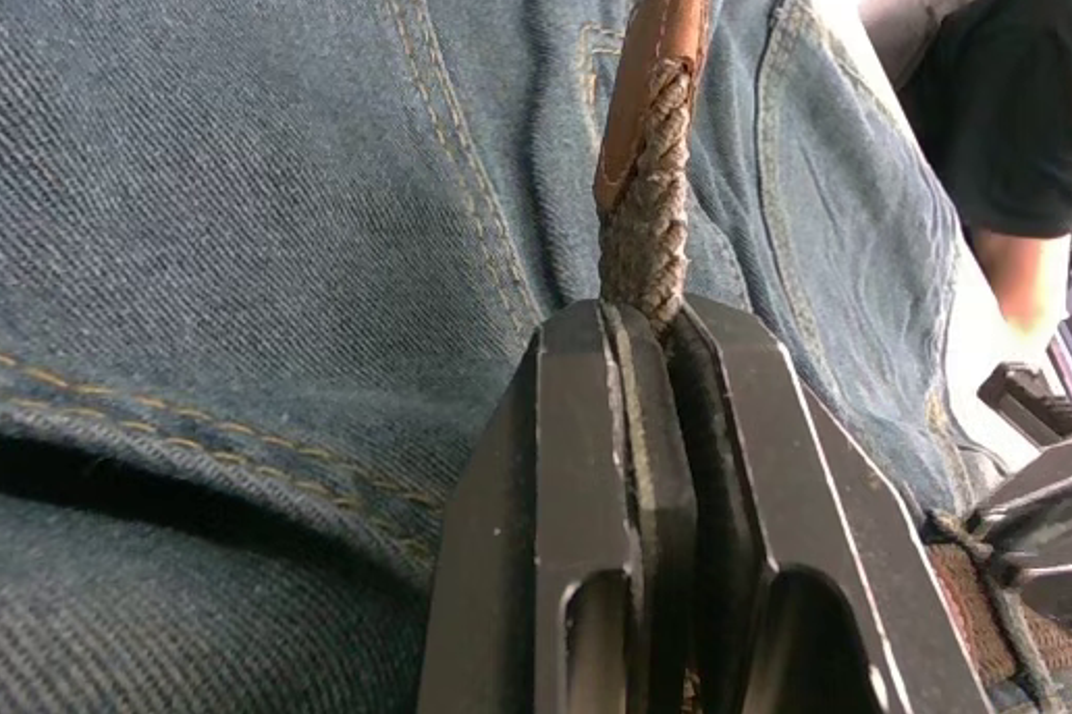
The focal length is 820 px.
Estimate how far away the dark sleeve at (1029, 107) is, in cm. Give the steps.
Real size ~ 21.7 cm
Edge pixels: (1005, 234), (1045, 30)
Size in pixels = sqrt((1045 - 1005)**2 + (234 - 30)**2) = 208 px
Depth = focal length * real size / size in pixels = 820 * 21.7 / 208 = 85.5 cm
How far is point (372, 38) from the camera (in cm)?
14.0
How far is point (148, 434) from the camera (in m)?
0.077
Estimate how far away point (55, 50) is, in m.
0.094
